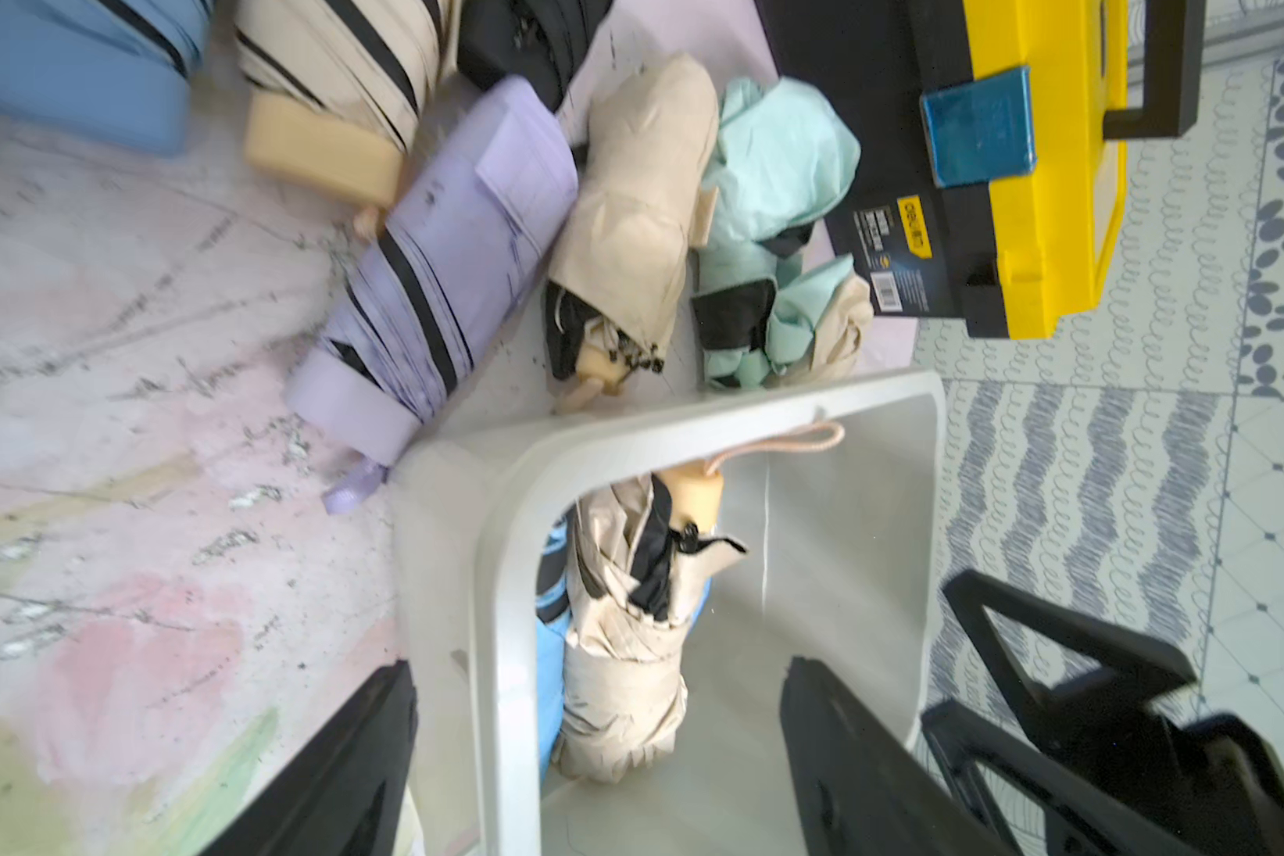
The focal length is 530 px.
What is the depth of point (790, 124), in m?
0.300
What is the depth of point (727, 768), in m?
0.286
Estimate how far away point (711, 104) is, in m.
0.280
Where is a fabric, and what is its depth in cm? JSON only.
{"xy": [446, 270], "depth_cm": 21.2}
